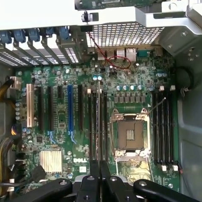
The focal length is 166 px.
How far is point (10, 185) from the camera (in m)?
0.260
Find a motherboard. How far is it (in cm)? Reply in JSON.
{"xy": [56, 139], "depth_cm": 33.7}
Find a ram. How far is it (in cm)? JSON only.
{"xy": [97, 122], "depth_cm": 32.8}
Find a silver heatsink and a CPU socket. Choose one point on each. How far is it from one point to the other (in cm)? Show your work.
Silver heatsink: pixel (50, 161), depth ≈ 32.8 cm
CPU socket: pixel (130, 134), depth ≈ 32.4 cm
Offset across the image ≈ 16.7 cm
Depth offset = 32.8 − 32.4 = 0.4 cm
Distance = √(offset across the image² + depth offset²) = √(16.7² + 0.4²) = 16.7 cm
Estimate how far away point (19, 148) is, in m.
0.332
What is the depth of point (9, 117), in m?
0.329
